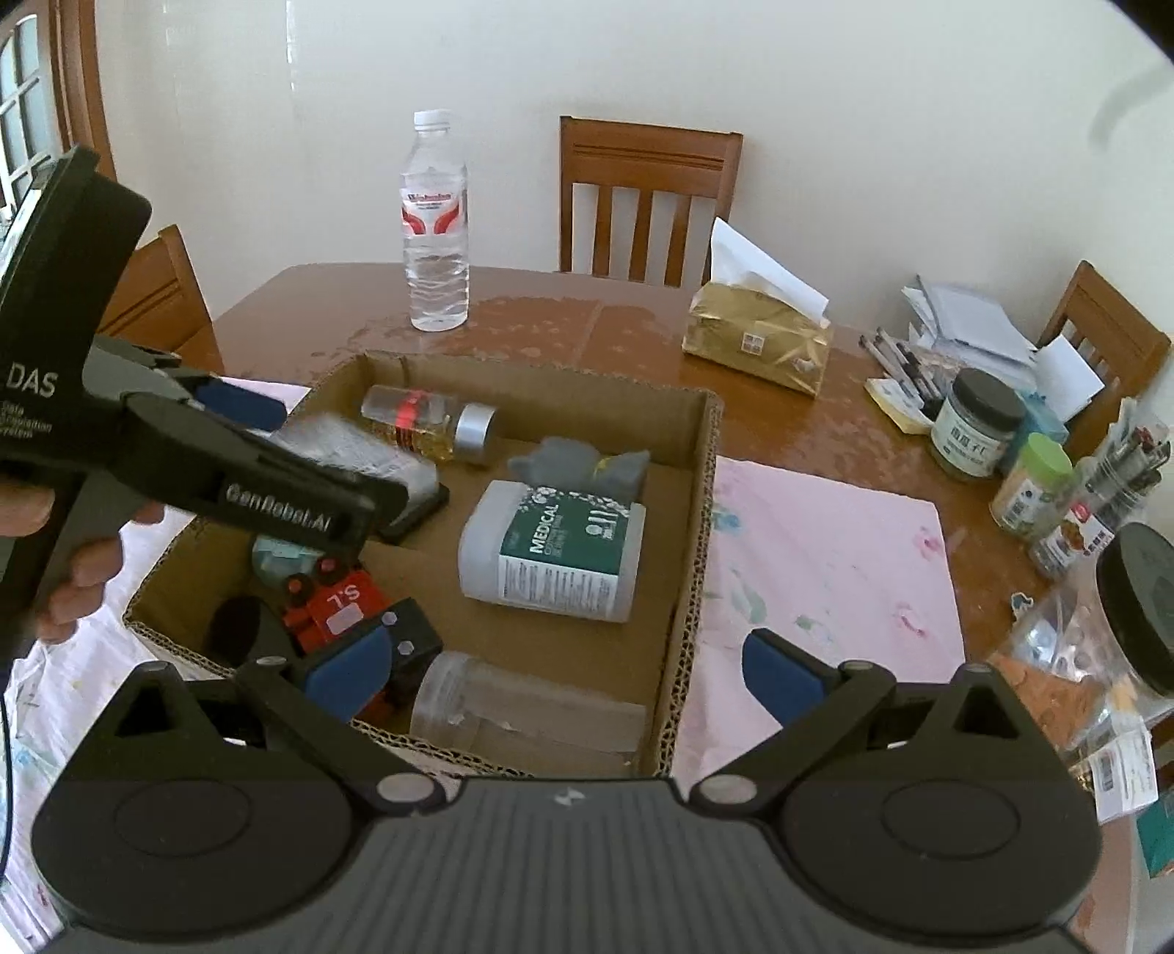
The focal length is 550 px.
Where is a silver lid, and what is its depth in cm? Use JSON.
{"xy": [470, 439], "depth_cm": 32.8}
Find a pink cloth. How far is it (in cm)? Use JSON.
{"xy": [841, 568], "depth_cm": 31.7}
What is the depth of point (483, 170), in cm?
109.1
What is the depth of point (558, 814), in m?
0.05
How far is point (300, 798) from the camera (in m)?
0.05
